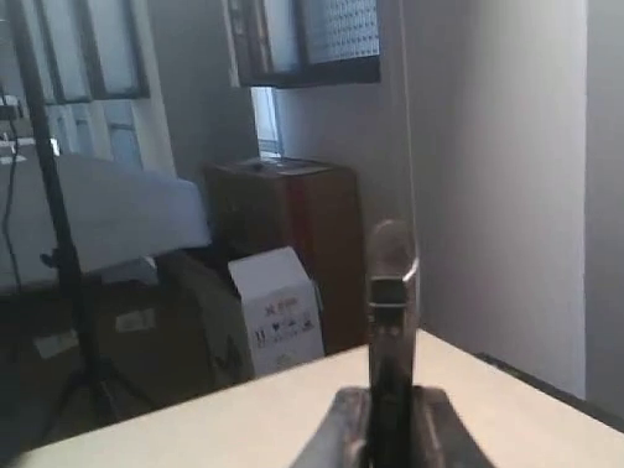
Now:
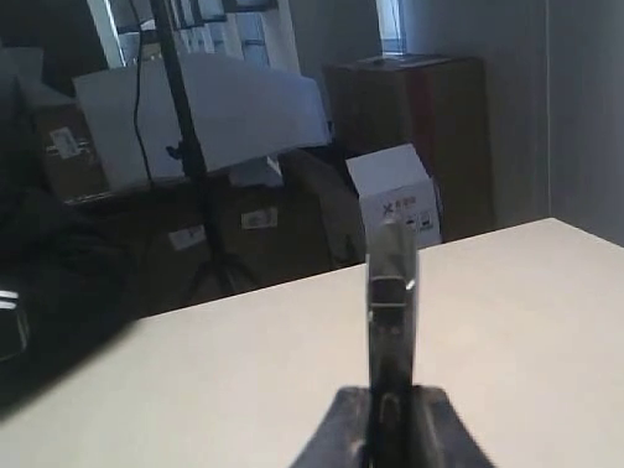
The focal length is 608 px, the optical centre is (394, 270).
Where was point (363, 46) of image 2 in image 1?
[240, 146]
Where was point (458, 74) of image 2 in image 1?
[334, 184]
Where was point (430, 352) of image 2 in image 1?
hidden
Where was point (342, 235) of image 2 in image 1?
[223, 336]
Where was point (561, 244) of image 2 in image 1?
[430, 356]
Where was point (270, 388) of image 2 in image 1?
out of view
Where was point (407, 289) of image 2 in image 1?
moved
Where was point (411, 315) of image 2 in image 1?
moved
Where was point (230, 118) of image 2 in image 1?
[107, 221]
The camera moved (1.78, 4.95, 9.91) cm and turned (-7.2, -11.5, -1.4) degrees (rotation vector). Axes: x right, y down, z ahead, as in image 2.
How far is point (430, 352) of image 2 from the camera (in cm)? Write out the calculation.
Same point in image 1: hidden, so can't triangulate
Depth by eye ~ 56.7 cm
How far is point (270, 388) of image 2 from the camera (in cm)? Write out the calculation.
Same point in image 1: out of view, so can't triangulate
Depth by eye ~ 55.0 cm
